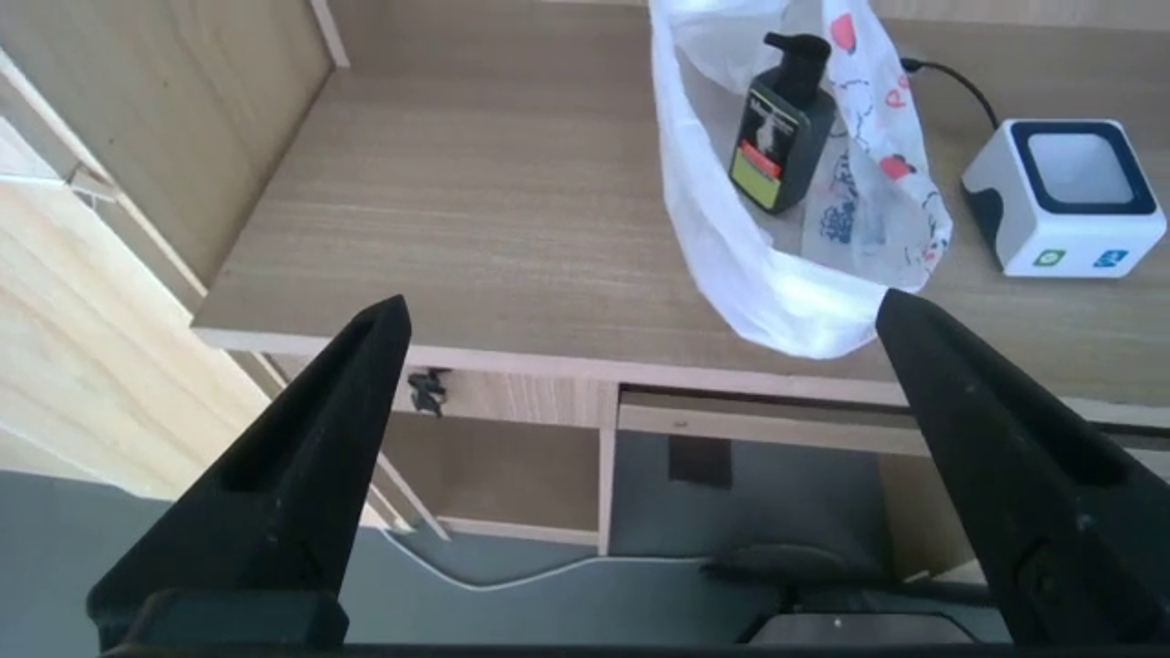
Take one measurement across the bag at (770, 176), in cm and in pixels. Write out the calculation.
Actual size ~ 20.7 cm
Opposite edges: (664, 186), (928, 162)
Size in pixels = sqrt((928 - 664)**2 + (186 - 162)**2) = 265 px
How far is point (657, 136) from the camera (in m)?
0.553
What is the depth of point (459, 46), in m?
0.632
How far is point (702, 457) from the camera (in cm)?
112.4
